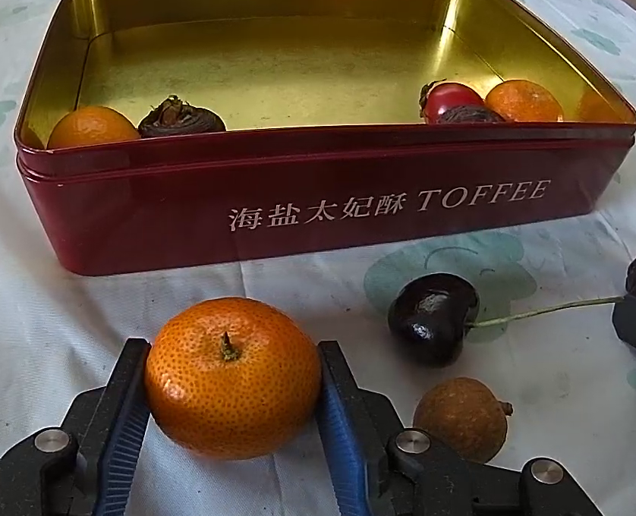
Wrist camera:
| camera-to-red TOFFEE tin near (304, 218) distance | 5.6 in |
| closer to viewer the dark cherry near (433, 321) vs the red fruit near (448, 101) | the dark cherry |
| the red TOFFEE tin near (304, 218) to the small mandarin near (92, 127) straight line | 2.9 in |
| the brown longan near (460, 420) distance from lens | 4.2 in |
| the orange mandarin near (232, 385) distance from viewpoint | 3.7 in |
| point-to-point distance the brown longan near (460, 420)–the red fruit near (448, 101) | 5.2 in |
